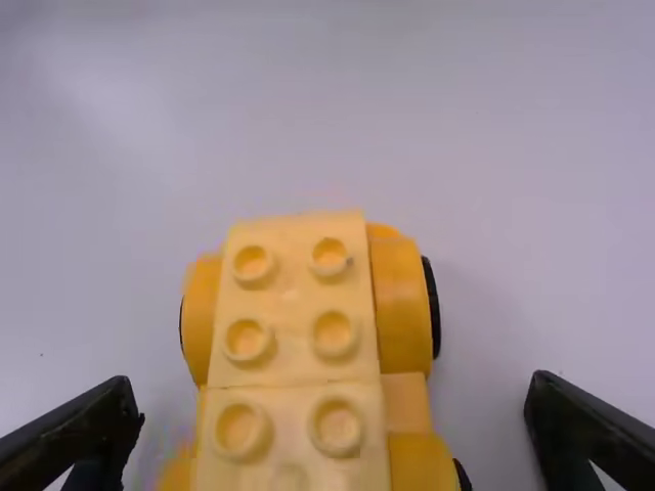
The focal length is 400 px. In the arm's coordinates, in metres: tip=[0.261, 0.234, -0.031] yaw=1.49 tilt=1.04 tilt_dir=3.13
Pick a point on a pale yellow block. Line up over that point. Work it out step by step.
Pale yellow block: at (314, 437)
Where the gripper would land: (331, 397)
Error right in the image: about 0.001 m
Error up in the image: about -0.013 m
Image right, in the arm's axes = (cos(yaw), sin(yaw)) = (cos(1.49), sin(1.49)) = (0.081, 0.997)
Image up, in the arm's axes = (-sin(yaw), cos(yaw)) = (-0.997, 0.081)
Move = error right * image right + error up * image up = 0.001 * (0.081, 0.997) + (-0.013) * (-0.997, 0.081) = (0.013, 0.000) m
New position = tip + move = (0.261, 0.234) + (0.013, 0.000) = (0.274, 0.234) m
Length of the move = sqrt(0.013^2 + 0.000^2) = 0.013 m
Lined up before moving (within 0.02 m)? 0.013 < 0.02, so yes
